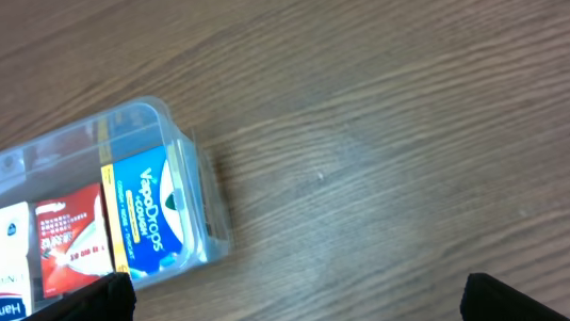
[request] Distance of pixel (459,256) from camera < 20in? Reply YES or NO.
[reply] YES
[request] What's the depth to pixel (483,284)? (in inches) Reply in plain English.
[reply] Close to 3.3in.
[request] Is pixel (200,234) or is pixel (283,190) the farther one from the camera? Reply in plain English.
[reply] Pixel (283,190) is the more distant one.
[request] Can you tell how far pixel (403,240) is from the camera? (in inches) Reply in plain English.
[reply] That's 11.4in.
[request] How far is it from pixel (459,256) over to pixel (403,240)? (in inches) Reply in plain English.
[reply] Somewhere around 1.8in.
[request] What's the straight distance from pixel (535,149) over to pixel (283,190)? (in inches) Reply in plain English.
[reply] 8.6in or so.
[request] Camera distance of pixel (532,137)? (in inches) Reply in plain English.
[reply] 11.4in or so.
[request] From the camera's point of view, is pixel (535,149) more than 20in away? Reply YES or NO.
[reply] NO
